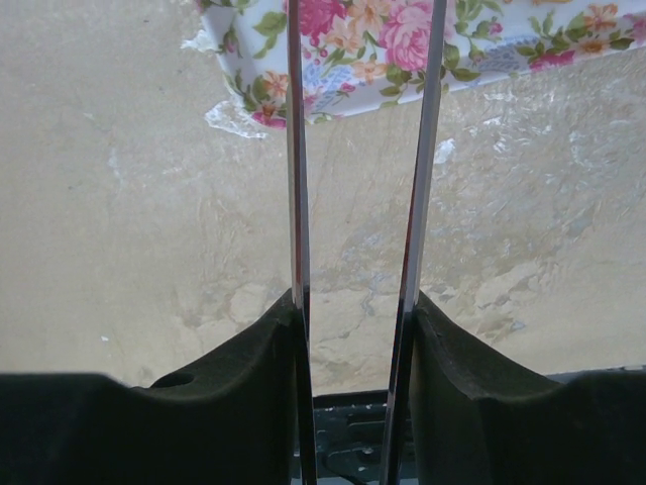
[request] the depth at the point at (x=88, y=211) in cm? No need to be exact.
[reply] 29 centimetres from the camera.
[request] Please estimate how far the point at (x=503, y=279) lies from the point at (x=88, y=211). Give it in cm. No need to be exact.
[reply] About 27 centimetres.
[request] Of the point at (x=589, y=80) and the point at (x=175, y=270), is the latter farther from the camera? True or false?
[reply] true
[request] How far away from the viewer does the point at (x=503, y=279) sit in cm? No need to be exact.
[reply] It's 28 centimetres away.
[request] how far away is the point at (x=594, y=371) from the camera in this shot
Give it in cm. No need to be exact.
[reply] Approximately 33 centimetres.
